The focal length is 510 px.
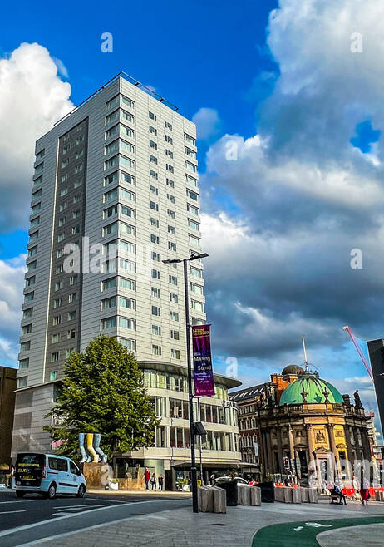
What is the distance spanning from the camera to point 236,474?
51.9 m

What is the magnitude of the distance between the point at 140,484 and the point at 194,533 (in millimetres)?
35204

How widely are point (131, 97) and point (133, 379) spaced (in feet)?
146

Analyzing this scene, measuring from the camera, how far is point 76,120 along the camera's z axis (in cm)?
7804

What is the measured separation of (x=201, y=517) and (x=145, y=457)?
39176mm

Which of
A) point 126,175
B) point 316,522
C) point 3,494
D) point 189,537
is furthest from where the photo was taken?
point 126,175

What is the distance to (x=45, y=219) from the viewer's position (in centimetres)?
7533

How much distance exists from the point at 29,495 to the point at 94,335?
117 feet

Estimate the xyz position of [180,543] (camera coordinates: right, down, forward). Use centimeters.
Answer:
(-31, 611, 1140)

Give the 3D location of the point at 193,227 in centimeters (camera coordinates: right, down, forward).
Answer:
(-40, -669, 7606)

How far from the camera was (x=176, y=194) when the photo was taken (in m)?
74.9

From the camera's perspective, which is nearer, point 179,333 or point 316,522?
point 316,522

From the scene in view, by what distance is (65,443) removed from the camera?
4316cm

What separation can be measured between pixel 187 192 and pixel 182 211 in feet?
12.5

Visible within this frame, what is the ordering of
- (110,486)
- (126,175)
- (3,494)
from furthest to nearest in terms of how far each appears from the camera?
(126,175) > (110,486) > (3,494)

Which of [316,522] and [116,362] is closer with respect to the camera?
[316,522]

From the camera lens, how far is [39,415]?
200ft

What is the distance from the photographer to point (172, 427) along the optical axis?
58573mm

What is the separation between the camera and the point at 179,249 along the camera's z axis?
2858 inches

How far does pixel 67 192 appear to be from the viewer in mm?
73954

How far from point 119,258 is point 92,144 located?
2009 cm

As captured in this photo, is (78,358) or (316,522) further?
(78,358)

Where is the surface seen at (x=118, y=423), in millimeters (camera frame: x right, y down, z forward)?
(-6534, 12936, 42998)
